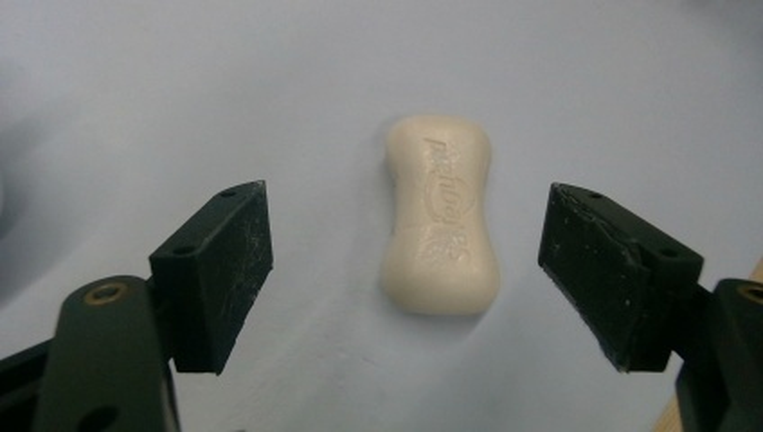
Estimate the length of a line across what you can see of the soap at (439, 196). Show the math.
Actual size ≈ 9.1 cm
Endpoints: (439, 116), (439, 314)
Size in pixels = 314 - 116 = 198 px
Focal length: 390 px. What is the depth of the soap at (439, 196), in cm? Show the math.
Depth = focal length × actual size / size in pixels = 390 × 9.1 / 198 = 17.9 cm
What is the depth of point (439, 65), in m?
0.23
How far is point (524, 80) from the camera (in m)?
0.23
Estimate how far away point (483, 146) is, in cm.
18.2
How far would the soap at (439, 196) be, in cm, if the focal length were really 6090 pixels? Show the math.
Depth = focal length × actual size / size in pixels = 6090 × 9.1 / 198 = 279.9 cm
